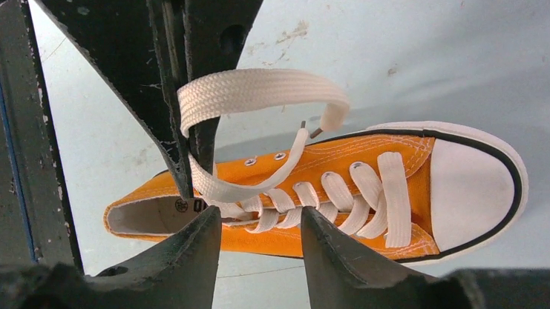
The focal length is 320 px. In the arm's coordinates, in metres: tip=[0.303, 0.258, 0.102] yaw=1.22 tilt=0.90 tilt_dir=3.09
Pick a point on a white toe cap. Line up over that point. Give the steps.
White toe cap: at (471, 178)
Spot straight below the gripper: (277, 205)
Error right in the picture ≈ 0.097 m
Error up in the picture ≈ 0.015 m
Picture right, in the arm's axes = (cos(yaw), sin(yaw)) = (cos(1.22), sin(1.22)) = (0.344, 0.939)
Picture up, in the arm's axes = (-sin(yaw), cos(yaw)) = (-0.939, 0.344)
Move = error right × picture right + error up × picture up = 0.097 × (0.344, 0.939) + 0.015 × (-0.939, 0.344) = (0.019, 0.096) m
New position = tip + move = (0.303, 0.258) + (0.019, 0.096) = (0.322, 0.354) m
Distance to move = √(0.019² + 0.096²) = 0.098 m
Lined up before the move (within 0.02 m)? 0.098 ≥ 0.02, so no
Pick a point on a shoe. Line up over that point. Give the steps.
Shoe: at (416, 184)
Spot straight below the gripper: (277, 205)
Error right in the picture ≈ 0.070 m
Error up in the picture ≈ 0.012 m
Picture right, in the arm's axes = (cos(yaw), sin(yaw)) = (cos(1.22), sin(1.22)) = (0.344, 0.939)
Picture up, in the arm's axes = (-sin(yaw), cos(yaw)) = (-0.939, 0.344)
Move = error right × picture right + error up × picture up = 0.070 × (0.344, 0.939) + 0.012 × (-0.939, 0.344) = (0.013, 0.070) m
New position = tip + move = (0.303, 0.258) + (0.013, 0.070) = (0.316, 0.328) m
Distance to move = √(0.013² + 0.070²) = 0.071 m
Lined up before the move (within 0.02 m)? 0.071 ≥ 0.02, so no
